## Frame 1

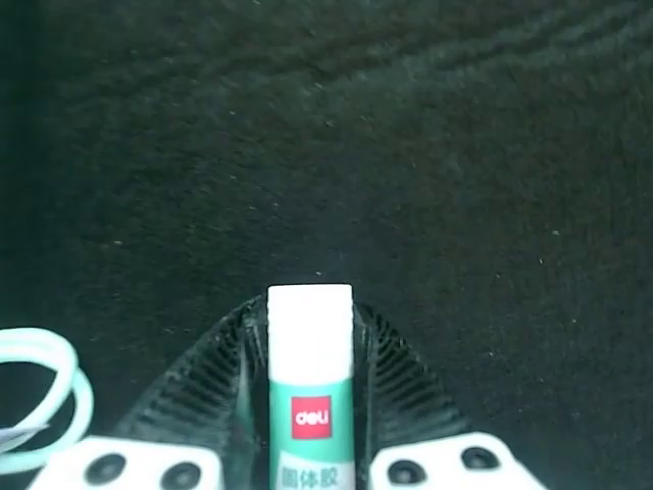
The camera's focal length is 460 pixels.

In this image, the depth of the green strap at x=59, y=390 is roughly 6.8 in.
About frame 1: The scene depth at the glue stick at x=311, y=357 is 4.4 in.
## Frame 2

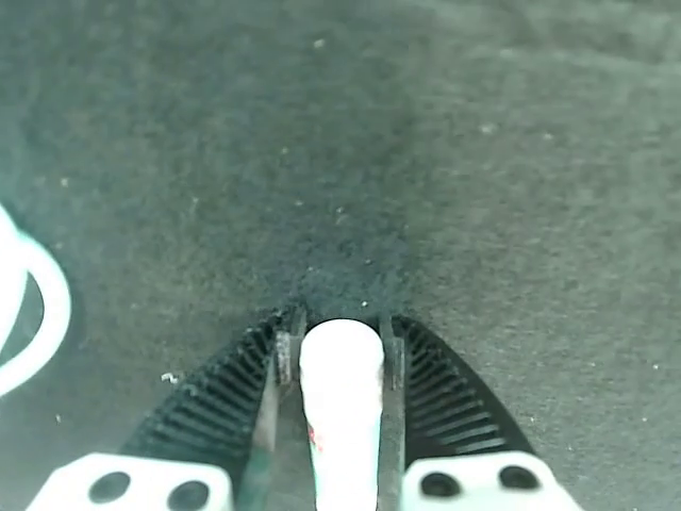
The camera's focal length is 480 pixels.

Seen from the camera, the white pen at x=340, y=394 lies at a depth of 4.5 in.
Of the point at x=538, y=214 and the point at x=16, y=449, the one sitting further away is the point at x=16, y=449.
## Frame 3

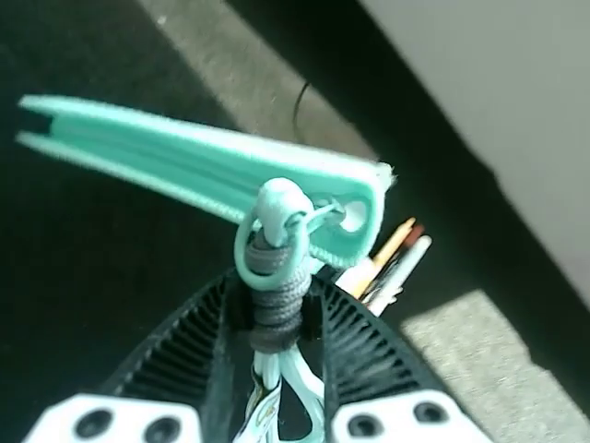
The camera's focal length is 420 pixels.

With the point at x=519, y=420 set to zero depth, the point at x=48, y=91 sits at -5.2 in.
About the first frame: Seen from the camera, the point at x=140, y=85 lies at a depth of 6.6 in.
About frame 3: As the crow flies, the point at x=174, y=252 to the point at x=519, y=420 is 15.7 in.
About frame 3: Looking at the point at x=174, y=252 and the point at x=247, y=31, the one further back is the point at x=247, y=31.
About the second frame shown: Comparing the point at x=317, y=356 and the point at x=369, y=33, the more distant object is the point at x=317, y=356.
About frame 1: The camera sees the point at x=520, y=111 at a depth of 6.6 in.
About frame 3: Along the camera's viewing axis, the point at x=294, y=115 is 15.8 in out.
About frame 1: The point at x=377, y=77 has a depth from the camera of 6.5 in.
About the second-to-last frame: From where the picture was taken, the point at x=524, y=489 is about 3.0 in away.
